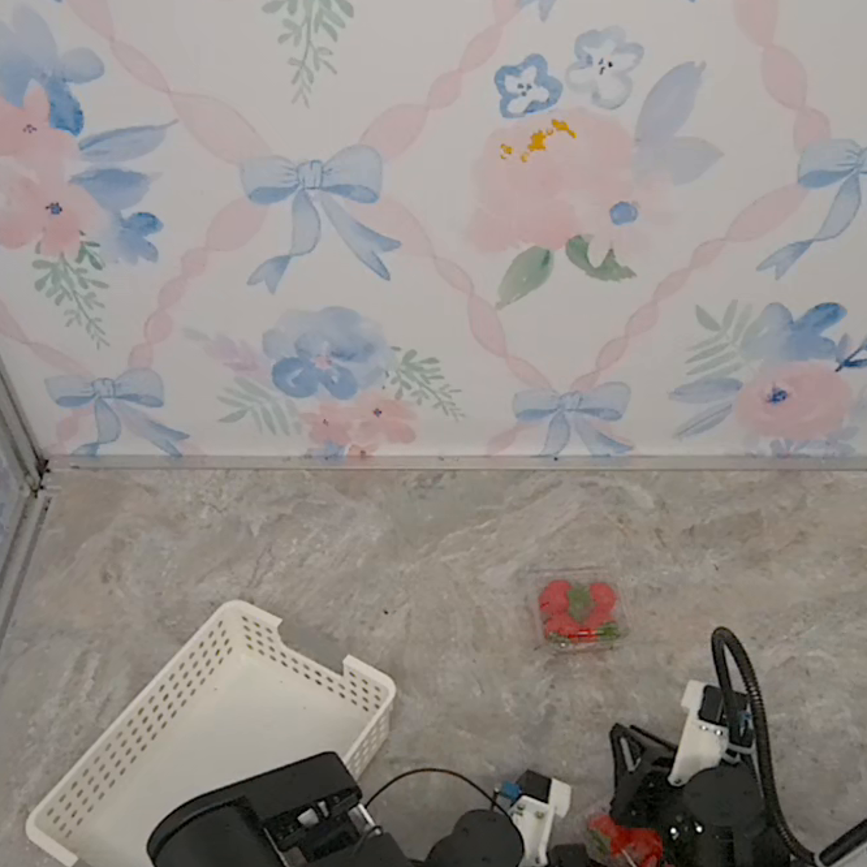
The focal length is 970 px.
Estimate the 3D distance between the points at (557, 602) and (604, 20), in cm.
56.2
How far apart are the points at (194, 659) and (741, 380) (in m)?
0.724
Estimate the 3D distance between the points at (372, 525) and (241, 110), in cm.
47.2
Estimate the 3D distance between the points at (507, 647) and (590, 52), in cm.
59.0
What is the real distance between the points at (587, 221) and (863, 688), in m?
0.575
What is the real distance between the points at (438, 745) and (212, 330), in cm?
53.9
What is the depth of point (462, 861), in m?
0.721
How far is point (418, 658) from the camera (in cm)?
105.8
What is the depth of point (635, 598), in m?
1.110
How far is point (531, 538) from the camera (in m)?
1.169
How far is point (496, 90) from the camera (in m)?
0.918
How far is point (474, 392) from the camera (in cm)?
118.9
